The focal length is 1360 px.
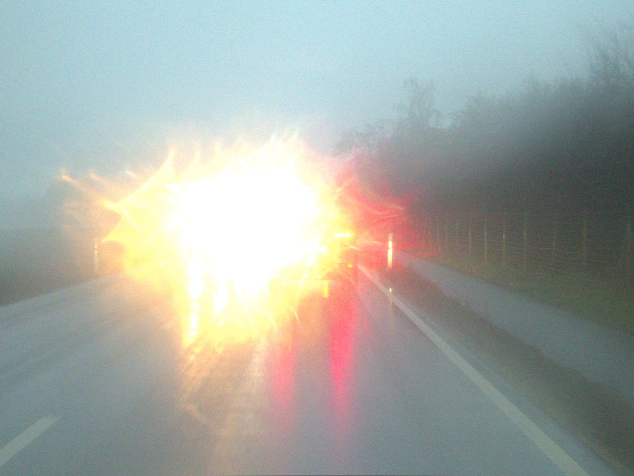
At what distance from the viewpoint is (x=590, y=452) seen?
835 centimetres

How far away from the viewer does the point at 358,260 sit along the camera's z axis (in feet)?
83.5

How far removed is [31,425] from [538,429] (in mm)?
3574

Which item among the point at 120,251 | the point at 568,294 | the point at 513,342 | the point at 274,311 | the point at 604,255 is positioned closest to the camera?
the point at 513,342

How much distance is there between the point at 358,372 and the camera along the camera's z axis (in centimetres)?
2529

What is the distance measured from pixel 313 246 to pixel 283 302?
3.92ft

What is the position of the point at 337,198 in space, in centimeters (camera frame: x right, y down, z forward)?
(38, -73, 2548)

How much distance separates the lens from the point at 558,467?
27.5 ft

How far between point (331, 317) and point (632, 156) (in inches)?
246

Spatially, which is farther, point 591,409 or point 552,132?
point 552,132

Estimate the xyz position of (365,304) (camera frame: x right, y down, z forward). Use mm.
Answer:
(914, 1242, 25380)

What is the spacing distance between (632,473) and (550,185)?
36189 mm

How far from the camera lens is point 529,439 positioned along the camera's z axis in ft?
32.1

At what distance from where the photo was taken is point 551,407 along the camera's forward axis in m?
11.2

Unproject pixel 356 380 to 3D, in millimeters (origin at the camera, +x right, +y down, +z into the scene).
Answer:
(742, 2650, 25328)

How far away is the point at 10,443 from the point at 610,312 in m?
16.7

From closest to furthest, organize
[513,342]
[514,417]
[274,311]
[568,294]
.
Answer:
[514,417]
[513,342]
[274,311]
[568,294]

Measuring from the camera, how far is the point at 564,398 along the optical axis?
37.9 ft

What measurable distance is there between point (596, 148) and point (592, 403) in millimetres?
29910

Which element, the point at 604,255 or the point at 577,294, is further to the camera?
the point at 604,255

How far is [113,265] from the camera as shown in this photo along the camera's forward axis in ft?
132

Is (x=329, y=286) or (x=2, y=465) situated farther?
(x=329, y=286)

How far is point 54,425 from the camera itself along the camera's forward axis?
968 cm
